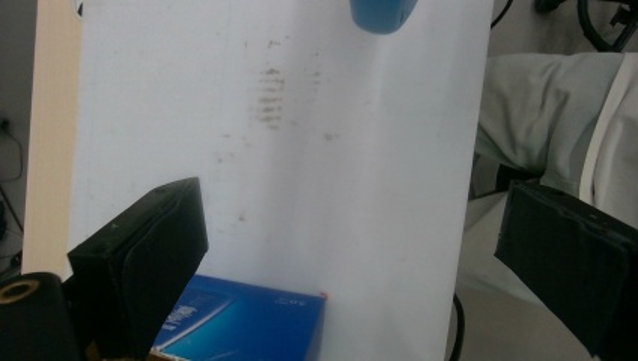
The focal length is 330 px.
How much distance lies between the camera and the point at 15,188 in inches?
49.13

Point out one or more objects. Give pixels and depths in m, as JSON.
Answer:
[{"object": "box", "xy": [241, 328], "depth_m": 0.300}]

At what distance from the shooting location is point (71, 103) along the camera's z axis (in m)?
0.443

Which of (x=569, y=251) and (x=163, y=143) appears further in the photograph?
(x=163, y=143)

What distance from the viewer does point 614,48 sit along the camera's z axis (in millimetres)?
766

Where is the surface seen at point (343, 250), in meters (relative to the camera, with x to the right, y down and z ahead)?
(0.029, 0.081, 0.382)

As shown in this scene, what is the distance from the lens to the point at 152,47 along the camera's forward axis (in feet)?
1.341

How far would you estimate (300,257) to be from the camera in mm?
390

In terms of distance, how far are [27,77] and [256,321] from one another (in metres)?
1.459

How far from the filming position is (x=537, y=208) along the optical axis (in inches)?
3.11

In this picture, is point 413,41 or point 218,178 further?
point 218,178

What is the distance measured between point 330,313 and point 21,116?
1.470 m

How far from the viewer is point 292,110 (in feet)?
1.263

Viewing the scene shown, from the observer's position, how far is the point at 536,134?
0.462 meters

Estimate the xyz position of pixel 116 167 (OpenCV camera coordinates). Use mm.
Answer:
(-264, -17, 422)

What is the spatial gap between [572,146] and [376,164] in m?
0.281

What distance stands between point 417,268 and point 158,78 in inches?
15.34

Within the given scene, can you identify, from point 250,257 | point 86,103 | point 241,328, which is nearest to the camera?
point 241,328
